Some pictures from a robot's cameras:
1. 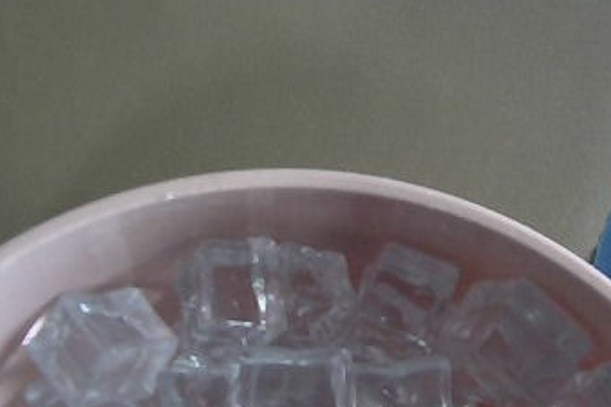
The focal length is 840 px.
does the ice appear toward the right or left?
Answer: left
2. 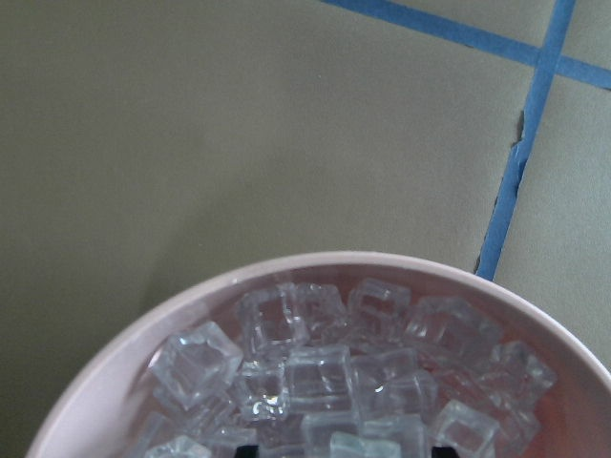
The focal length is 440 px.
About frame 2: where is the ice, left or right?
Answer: left
